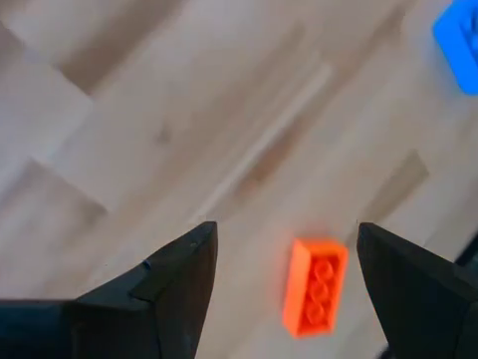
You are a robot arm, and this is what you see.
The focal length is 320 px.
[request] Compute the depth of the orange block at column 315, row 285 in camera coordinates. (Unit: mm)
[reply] 225 mm
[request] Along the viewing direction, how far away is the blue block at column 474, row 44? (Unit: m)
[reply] 0.23 m
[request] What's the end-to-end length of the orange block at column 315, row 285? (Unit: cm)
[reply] 7 cm
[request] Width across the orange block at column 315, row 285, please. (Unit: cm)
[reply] 4 cm
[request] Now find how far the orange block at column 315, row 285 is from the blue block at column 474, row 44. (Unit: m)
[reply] 0.20 m
